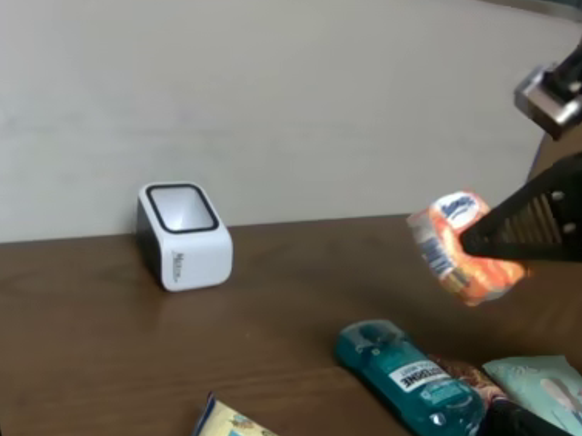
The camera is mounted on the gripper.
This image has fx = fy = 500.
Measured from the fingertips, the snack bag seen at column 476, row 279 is 285 mm away.
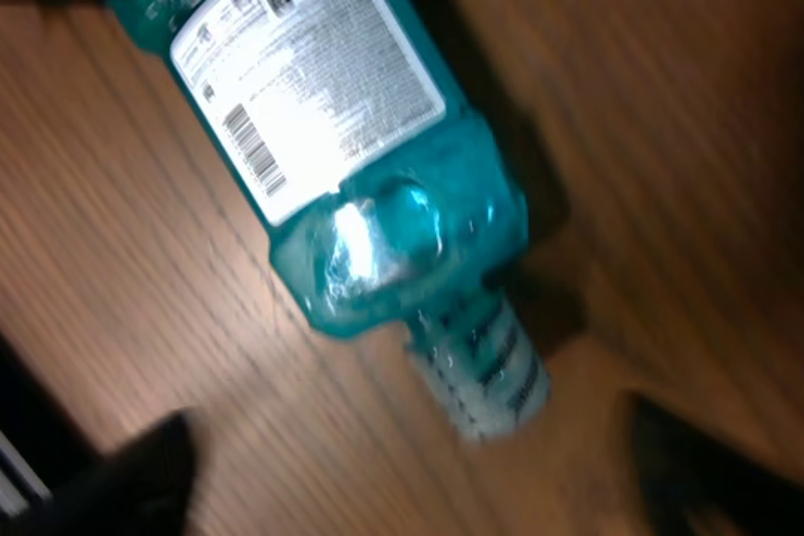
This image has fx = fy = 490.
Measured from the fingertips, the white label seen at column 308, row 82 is 84 mm away.
